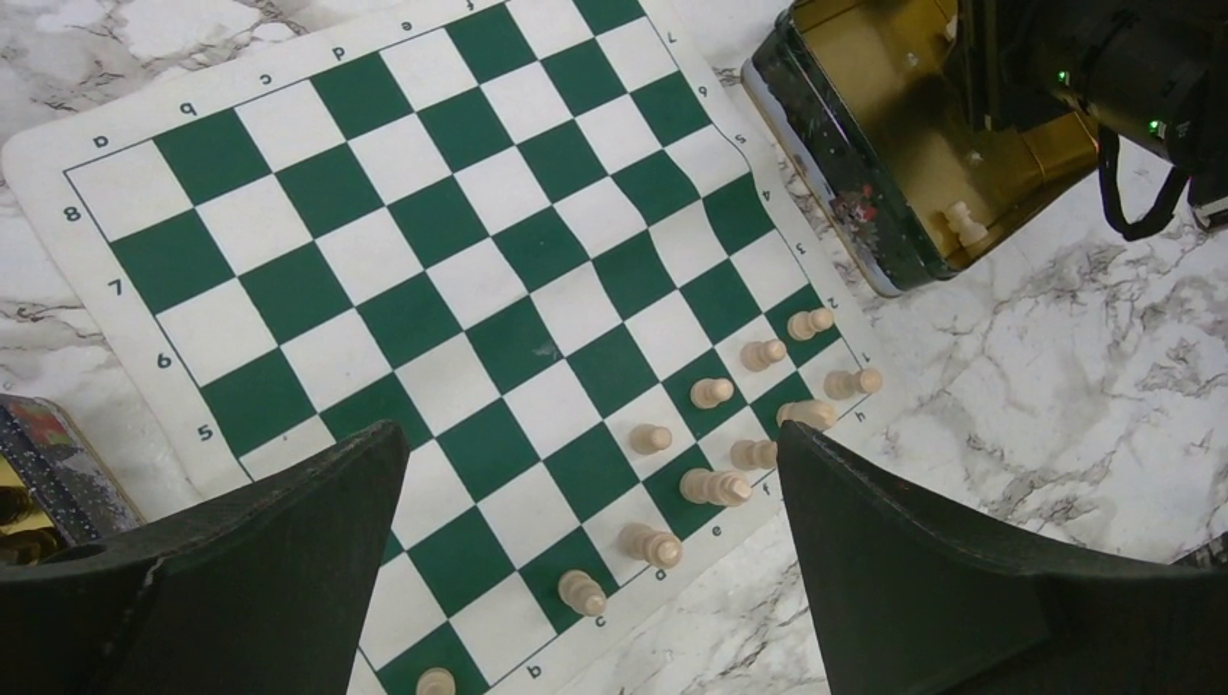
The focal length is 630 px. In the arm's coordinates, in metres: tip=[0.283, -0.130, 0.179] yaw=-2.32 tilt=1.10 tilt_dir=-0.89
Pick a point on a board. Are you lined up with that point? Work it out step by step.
Board: pixel (436, 220)
Spot straight below the gripper: (509, 462)
Gap right in the picture ≈ -0.040 m
Gap up in the picture ≈ 0.117 m
Picture right, in the arm's axes = (cos(yaw), sin(yaw)) = (cos(-2.32), sin(-2.32)) = (-0.681, -0.732)
Picture up, in the arm's axes = (-sin(yaw), cos(yaw)) = (0.732, -0.681)
Move = gap right · picture right + gap up · picture up = -0.040 · (-0.681, -0.732) + 0.117 · (0.732, -0.681) = (0.113, -0.050) m
Goal = tip + move = (0.283, -0.130) + (0.113, -0.050) = (0.396, -0.180) m
Distance to move = √(0.113² + (-0.050)²) = 0.124 m
Lined up (within 0.02 m)? 0.124 ≥ 0.02, so no
